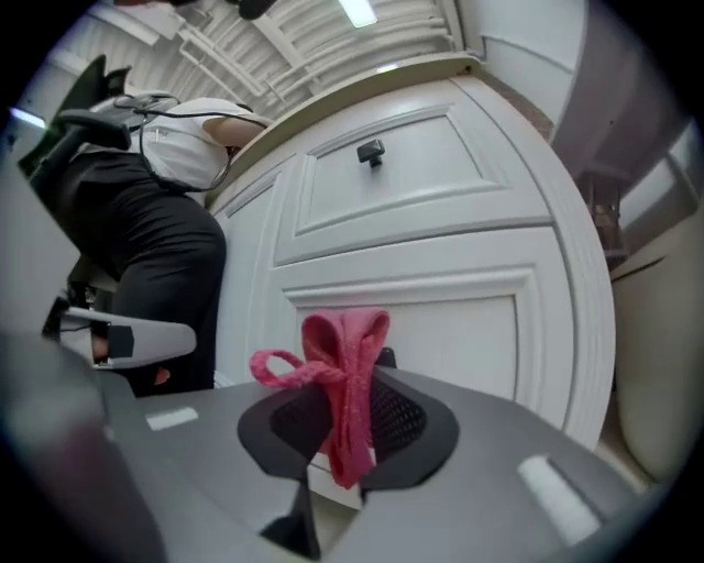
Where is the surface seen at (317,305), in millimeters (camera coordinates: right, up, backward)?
(-34, -23, -154)

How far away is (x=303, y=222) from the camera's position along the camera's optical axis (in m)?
0.19

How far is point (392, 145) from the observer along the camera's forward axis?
0.542ft

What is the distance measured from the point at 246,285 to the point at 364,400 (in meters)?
0.22

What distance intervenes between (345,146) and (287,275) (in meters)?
0.20

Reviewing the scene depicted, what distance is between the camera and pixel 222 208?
14.48 inches

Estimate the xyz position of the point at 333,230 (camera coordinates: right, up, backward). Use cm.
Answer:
(-1.9, 5.1, -16.4)

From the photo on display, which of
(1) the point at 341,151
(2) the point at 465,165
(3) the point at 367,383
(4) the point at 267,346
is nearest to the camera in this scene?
(3) the point at 367,383

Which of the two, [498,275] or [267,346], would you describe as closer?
[498,275]

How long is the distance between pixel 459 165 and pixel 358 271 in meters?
0.14

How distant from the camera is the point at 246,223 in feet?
0.89

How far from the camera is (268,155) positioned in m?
0.31

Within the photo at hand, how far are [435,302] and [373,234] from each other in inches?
3.00

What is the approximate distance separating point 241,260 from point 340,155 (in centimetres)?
22.5

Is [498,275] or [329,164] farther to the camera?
[329,164]

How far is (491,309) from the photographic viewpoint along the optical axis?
96 millimetres

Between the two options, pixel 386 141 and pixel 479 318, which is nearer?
pixel 479 318

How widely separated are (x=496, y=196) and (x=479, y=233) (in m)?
0.04

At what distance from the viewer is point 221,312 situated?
245mm

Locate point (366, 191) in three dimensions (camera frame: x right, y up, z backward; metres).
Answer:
(0.015, 0.094, -0.164)

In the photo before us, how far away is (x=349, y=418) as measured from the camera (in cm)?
8.5

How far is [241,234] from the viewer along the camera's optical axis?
0.27 meters

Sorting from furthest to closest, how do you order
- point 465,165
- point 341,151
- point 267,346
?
point 341,151 > point 267,346 > point 465,165
